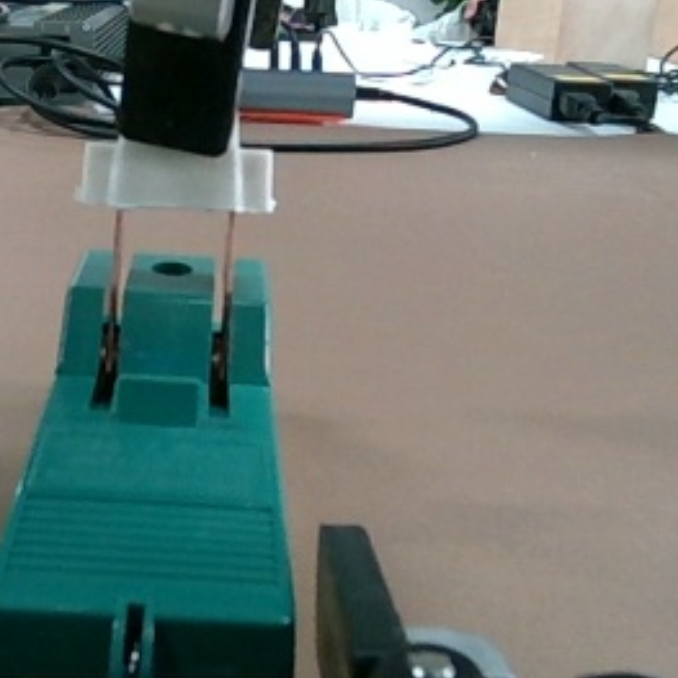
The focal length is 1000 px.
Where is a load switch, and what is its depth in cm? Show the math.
Location: (148, 516)
Opposite edges: (8, 515), (286, 524)
Apparent size = √((286 − 8)² + (524 − 515)²) = 278 px
Physical size ≈ 4.2 cm
Distance from the camera = focal length × physical size ÷ apparent size = 1000 × 4.2 ÷ 278 = 15.1 cm
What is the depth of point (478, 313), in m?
0.329
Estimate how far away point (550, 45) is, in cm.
104.3
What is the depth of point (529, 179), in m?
0.521
